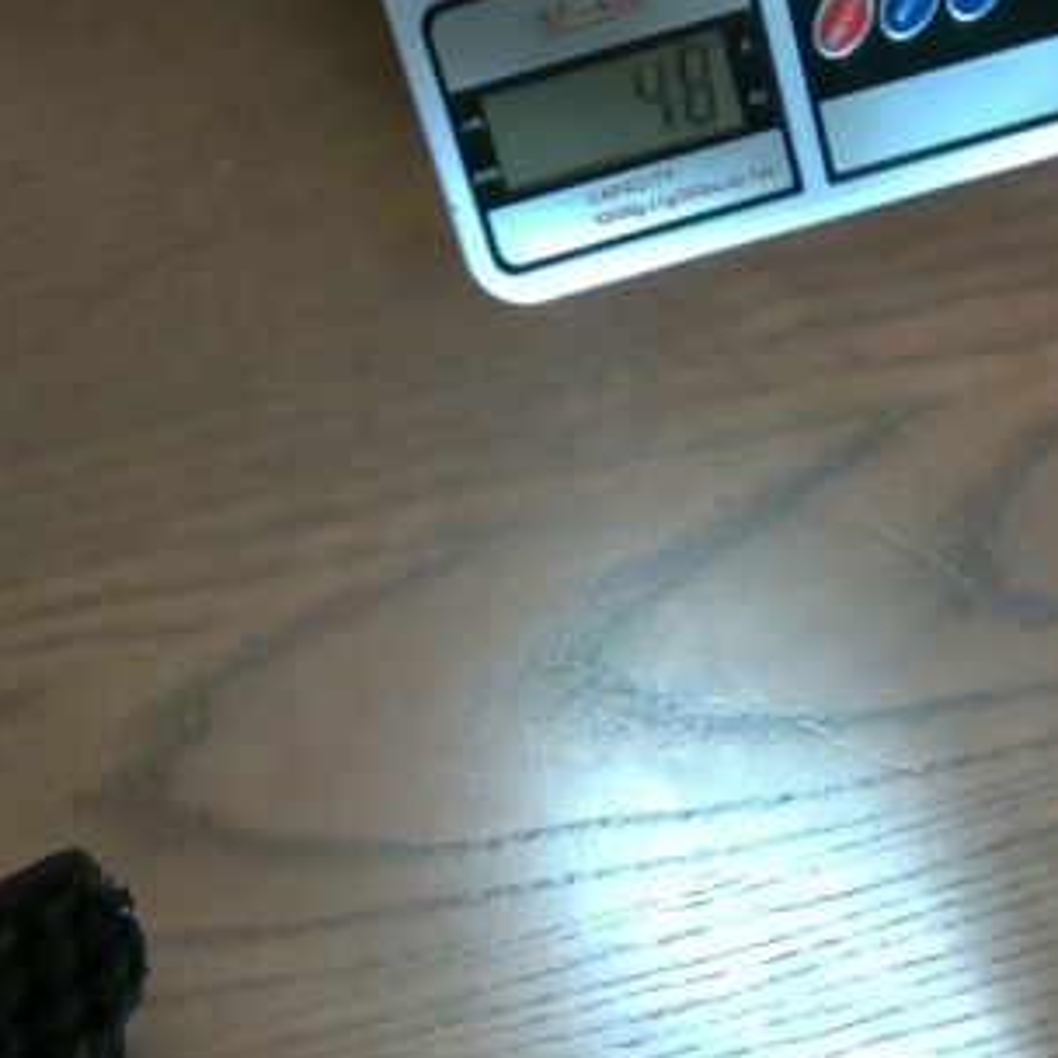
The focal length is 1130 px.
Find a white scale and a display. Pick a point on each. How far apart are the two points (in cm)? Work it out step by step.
White scale: at (708, 78), depth ~ 23.4 cm
Display: at (645, 102), depth ~ 23.4 cm
Offset across the image ~ 1.4 cm
Depth offset = 23.4 - 23.4 = 0.0 cm
Distance = sqrt(offset across the image**2 + depth offset**2) = sqrt(1.4**2 + 0.0**2) = 1.4 cm
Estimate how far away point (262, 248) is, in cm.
25.4
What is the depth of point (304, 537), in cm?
26.4
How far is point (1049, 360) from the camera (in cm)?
26.4
